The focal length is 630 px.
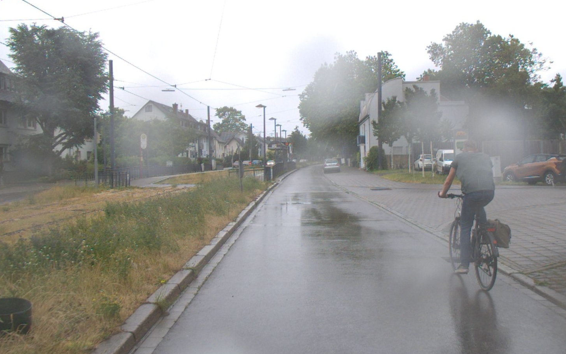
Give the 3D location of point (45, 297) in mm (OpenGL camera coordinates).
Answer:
(-2123, -1028, -5785)

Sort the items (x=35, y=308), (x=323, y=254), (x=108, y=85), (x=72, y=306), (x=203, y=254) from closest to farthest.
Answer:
(x=35, y=308)
(x=72, y=306)
(x=203, y=254)
(x=323, y=254)
(x=108, y=85)

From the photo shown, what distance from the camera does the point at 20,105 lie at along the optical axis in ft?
165

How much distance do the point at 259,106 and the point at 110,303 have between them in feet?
110

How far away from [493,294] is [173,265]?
397 centimetres

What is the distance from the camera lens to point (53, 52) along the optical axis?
50.7 metres

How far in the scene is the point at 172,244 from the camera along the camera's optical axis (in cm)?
943

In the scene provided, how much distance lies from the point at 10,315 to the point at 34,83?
49.6 metres

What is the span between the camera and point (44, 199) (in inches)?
1049

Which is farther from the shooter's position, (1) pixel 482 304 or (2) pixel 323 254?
(2) pixel 323 254

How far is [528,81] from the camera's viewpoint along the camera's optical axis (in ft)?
208

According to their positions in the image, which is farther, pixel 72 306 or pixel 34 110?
pixel 34 110

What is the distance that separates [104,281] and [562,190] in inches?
202

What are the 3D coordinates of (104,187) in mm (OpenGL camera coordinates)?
(-9712, -558, -34883)

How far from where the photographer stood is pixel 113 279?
6983 mm

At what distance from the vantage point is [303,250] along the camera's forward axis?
35.2ft

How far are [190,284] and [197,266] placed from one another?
0.64m

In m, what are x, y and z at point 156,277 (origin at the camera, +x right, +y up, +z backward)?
(-1.49, -1.14, -7.58)

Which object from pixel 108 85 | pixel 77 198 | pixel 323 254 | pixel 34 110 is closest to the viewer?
pixel 323 254

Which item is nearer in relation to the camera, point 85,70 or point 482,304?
point 482,304

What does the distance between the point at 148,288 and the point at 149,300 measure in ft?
1.65

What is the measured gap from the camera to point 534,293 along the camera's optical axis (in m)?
6.79

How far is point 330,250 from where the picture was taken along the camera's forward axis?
34.9 ft
